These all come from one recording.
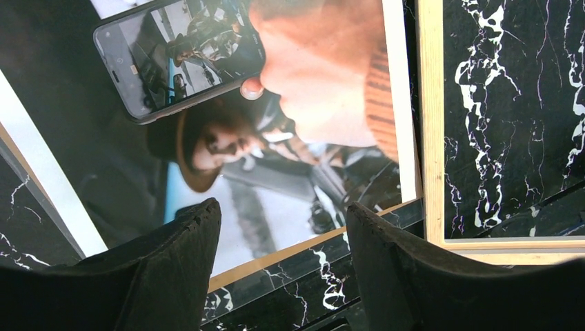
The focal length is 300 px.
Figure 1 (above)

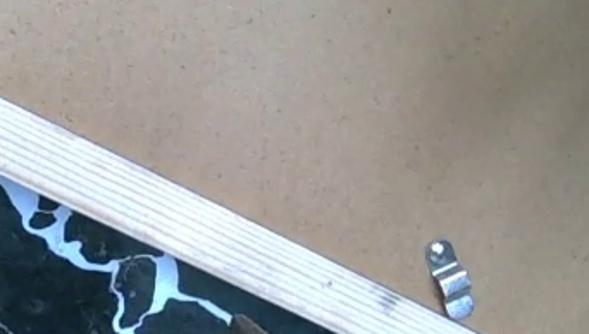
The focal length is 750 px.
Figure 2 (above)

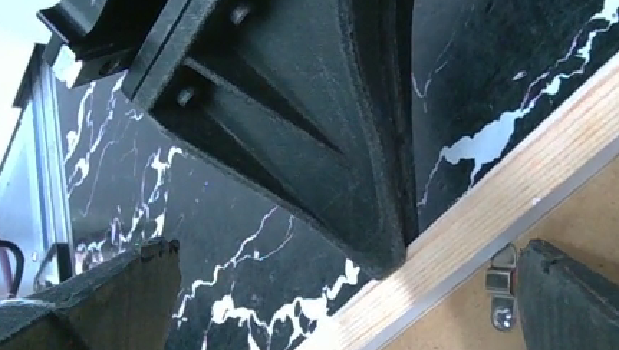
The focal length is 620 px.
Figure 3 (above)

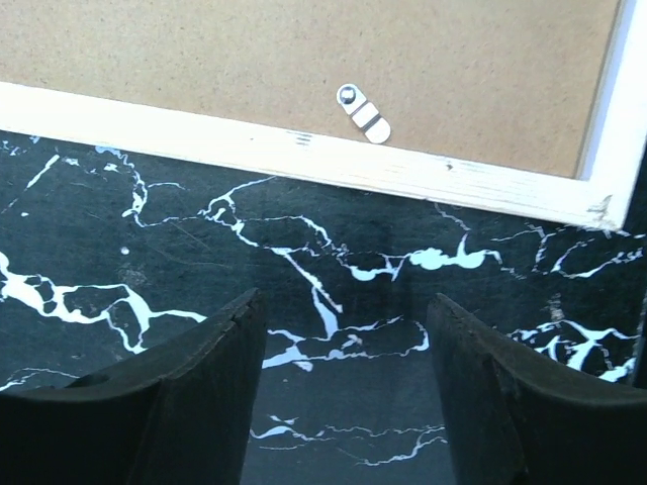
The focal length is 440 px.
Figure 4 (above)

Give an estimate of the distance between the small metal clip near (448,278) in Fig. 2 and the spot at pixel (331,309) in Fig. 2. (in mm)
approx. 37 mm
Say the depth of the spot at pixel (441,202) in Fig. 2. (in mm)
approx. 205 mm
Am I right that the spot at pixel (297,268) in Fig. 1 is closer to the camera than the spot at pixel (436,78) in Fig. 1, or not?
no
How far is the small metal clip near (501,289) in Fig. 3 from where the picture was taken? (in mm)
approx. 154 mm
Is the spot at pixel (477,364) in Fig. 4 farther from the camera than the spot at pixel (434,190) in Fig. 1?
no
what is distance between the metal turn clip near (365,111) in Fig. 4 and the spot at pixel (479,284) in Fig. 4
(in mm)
approx. 80 mm
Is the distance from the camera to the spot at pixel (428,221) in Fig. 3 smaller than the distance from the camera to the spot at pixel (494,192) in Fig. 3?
no
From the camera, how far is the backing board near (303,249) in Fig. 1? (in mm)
approx. 298 mm
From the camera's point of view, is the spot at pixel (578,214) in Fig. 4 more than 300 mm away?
no
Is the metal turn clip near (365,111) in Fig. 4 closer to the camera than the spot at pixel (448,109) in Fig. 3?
yes
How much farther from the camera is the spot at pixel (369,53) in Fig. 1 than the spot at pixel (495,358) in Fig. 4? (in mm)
158 mm
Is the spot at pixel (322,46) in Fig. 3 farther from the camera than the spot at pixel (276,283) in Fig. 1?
no
